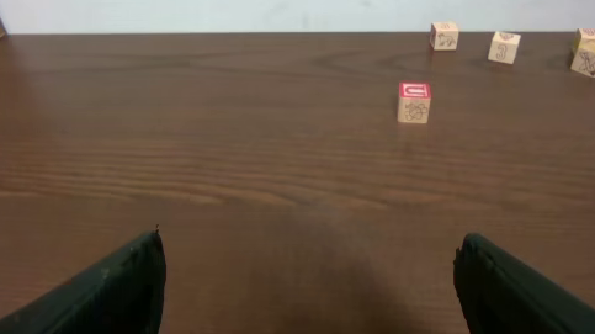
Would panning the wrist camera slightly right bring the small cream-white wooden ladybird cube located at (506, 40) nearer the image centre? yes
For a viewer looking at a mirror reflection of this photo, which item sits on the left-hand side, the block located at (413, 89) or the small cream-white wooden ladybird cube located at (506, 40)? the small cream-white wooden ladybird cube
